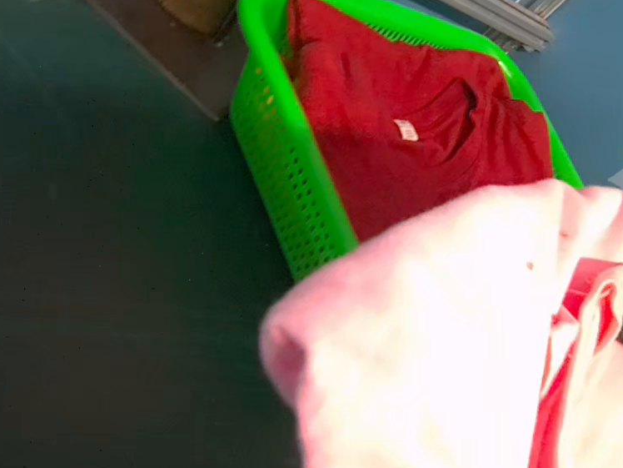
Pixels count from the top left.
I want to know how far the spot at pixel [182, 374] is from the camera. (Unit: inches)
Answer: 13 inches
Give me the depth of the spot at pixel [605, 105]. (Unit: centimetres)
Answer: 66 centimetres
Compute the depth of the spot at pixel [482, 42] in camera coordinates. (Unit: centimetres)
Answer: 52 centimetres
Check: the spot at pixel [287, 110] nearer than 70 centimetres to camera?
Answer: Yes
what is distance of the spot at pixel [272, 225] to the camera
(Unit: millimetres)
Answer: 400 millimetres
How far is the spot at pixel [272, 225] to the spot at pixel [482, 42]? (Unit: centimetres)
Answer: 28 centimetres
